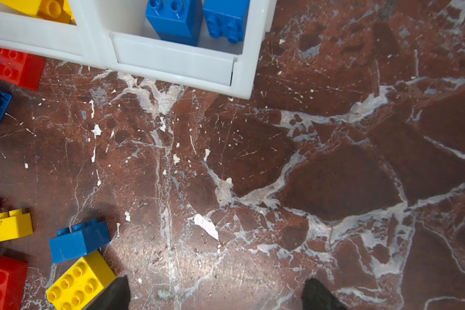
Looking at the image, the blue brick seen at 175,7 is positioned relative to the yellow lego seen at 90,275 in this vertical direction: up.
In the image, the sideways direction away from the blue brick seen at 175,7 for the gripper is right.
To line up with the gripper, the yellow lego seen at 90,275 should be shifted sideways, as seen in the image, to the right.
